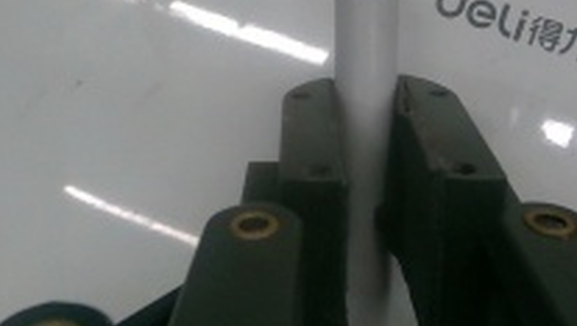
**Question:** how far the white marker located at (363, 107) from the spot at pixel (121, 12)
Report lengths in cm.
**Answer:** 6.2

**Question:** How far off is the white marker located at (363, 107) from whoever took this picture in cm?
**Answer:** 9.2

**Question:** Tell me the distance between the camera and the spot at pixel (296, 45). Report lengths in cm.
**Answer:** 11.9

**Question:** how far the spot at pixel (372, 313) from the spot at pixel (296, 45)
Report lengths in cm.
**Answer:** 5.3

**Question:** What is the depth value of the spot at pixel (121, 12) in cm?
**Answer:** 12.6

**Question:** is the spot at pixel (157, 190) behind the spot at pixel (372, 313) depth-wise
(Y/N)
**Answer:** Y

